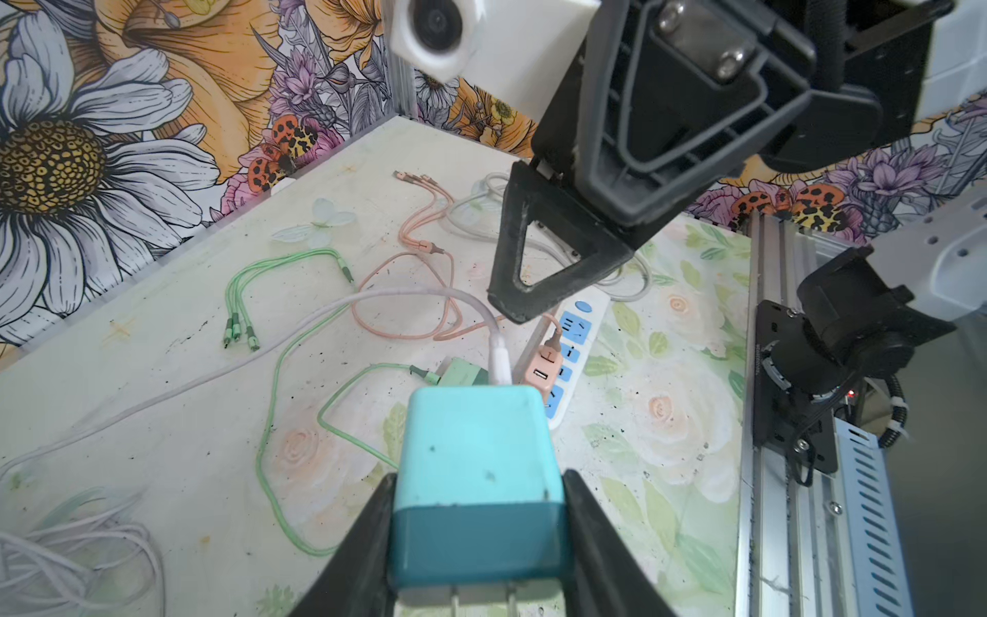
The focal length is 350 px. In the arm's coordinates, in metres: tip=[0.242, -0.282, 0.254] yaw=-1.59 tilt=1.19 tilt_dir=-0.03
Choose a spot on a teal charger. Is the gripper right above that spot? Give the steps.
Teal charger: pixel (475, 470)
Where the gripper would land: (478, 497)
Error right in the image ≈ -0.002 m
Error up in the image ≈ 0.002 m
Image right, in the arm's axes = (cos(yaw), sin(yaw)) = (cos(-1.59), sin(-1.59)) = (-0.019, -1.000)
Image up, in the arm's axes = (-sin(yaw), cos(yaw)) = (1.000, -0.019)
Move = error right × image right + error up × image up = -0.002 × (-0.019, -1.000) + 0.002 × (1.000, -0.019) = (0.002, 0.002) m
New position = tip + move = (0.242, -0.282) + (0.002, 0.002) = (0.244, -0.280) m
Distance to move = √(0.002² + 0.002²) = 0.003 m
Lined up (within 0.02 m)? 0.003 < 0.02, so yes
